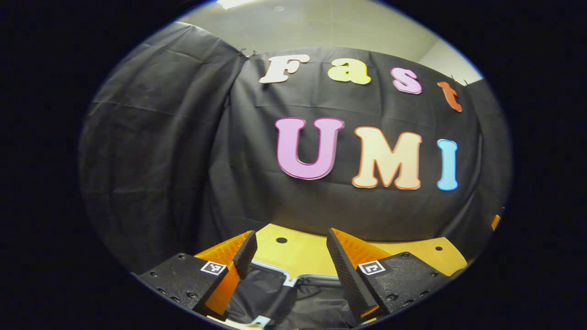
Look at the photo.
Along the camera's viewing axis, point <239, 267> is 0.076 metres out.
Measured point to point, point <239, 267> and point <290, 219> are 0.663 metres apart.
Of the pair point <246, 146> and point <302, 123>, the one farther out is point <246, 146>.
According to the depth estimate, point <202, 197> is 0.752 metres from the camera.
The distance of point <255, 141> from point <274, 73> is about 0.504 metres.
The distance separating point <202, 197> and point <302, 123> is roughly 0.748 metres.
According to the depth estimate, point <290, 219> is 0.702 metres from the camera.
